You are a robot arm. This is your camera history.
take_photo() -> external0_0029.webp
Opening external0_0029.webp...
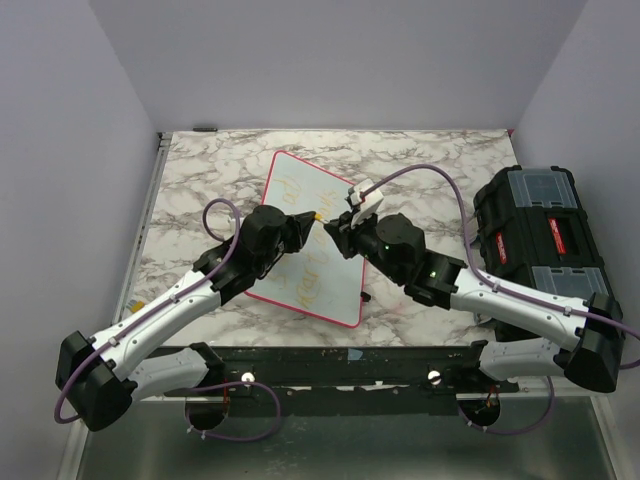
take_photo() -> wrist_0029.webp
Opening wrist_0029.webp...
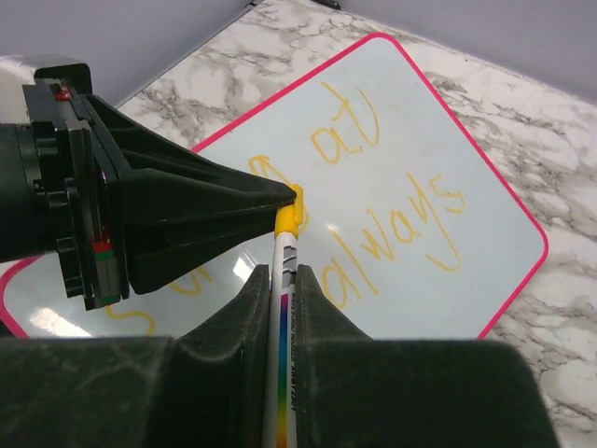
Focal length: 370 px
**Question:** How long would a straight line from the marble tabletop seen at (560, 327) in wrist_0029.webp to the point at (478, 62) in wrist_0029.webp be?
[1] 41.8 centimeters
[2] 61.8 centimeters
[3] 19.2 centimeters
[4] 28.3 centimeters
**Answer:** 1

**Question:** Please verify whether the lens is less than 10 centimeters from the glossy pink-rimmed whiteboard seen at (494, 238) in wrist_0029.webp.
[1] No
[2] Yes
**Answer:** 1

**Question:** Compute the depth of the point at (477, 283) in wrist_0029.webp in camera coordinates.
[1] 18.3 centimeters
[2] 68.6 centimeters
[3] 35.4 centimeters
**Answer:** 3

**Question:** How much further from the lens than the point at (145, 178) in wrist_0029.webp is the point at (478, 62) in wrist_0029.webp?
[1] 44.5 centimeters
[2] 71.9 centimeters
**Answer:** 1

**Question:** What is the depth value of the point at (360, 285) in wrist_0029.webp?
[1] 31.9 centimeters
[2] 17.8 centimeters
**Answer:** 1

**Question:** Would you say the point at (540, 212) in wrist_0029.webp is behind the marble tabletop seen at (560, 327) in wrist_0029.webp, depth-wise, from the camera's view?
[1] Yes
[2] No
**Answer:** 1

